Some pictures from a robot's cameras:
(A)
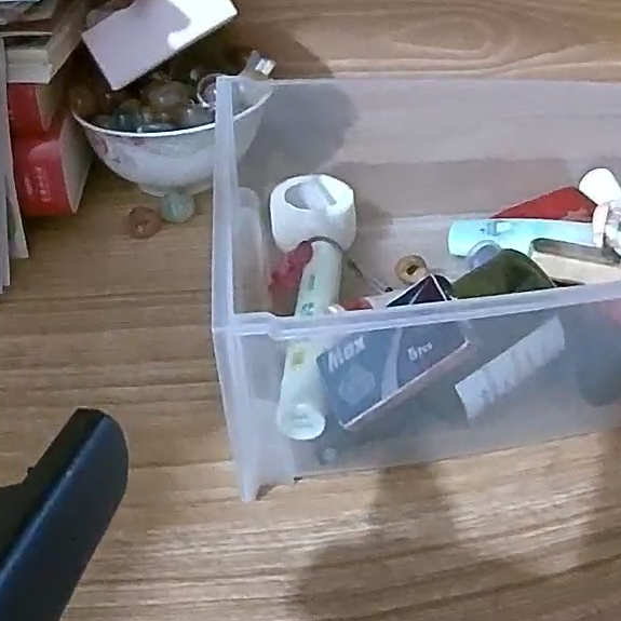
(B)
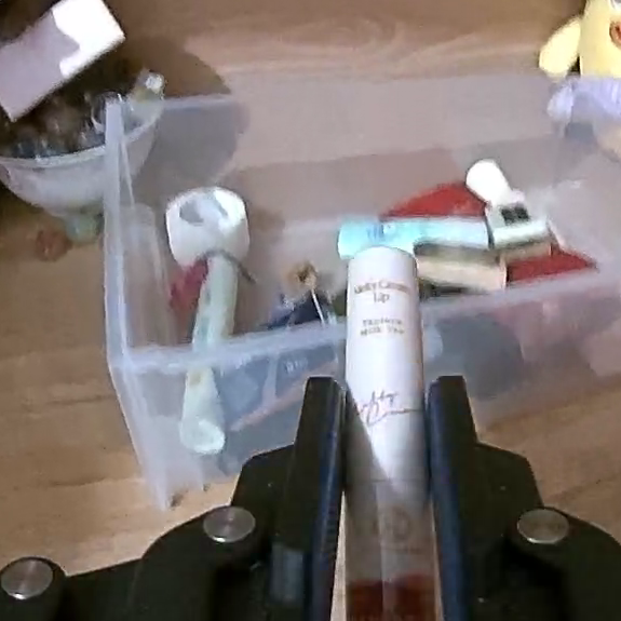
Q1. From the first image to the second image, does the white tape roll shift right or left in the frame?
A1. left

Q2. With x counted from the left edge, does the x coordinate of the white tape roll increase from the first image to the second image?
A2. no

